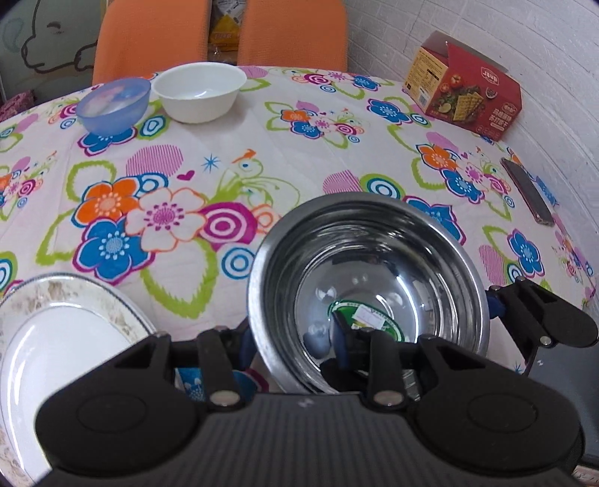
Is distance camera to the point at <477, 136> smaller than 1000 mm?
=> Yes
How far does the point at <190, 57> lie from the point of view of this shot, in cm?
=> 60.9 cm
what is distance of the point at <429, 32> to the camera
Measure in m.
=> 0.592 m
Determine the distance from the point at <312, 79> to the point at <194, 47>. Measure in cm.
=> 47.0 cm
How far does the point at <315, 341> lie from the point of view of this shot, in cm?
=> 15.2 cm
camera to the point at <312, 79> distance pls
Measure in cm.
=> 42.1 cm
